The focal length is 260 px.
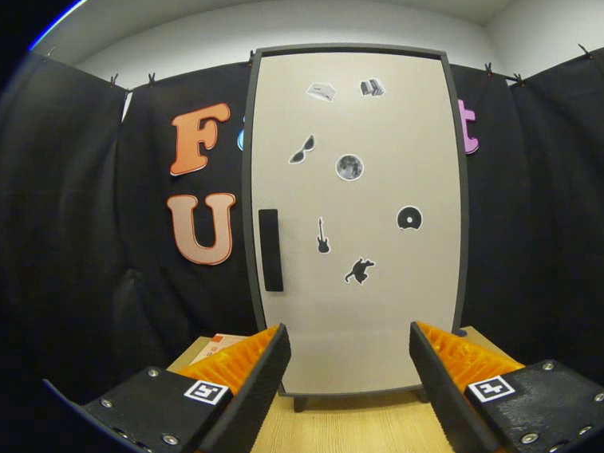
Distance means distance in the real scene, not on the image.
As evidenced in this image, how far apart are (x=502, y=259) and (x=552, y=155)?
571mm

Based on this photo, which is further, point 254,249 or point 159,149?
point 159,149

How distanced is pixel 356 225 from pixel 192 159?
2.815 feet

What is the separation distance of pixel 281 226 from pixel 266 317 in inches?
6.17

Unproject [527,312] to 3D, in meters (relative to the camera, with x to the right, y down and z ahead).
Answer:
(0.961, 0.456, 0.767)

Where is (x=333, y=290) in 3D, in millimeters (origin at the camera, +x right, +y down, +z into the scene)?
(40, 100, 344)

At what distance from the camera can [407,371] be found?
34.4cm

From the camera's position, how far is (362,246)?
13.02 inches

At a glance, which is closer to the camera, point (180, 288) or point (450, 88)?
point (450, 88)

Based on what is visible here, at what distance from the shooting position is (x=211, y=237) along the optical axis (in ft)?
3.152

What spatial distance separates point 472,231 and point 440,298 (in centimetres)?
77.4

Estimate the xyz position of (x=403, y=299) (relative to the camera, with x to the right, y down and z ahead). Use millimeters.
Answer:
(136, 118, 329)

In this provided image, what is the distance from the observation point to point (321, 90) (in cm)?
31.9

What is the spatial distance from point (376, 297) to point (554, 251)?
3.079 ft

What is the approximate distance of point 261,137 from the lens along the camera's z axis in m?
0.340

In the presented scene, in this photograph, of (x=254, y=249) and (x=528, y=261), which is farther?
(x=528, y=261)

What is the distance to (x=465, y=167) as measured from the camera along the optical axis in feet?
0.964

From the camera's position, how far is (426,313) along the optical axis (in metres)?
0.325

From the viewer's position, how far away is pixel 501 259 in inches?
34.77

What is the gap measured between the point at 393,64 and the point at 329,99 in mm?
119

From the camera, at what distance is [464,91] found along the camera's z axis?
0.849 m
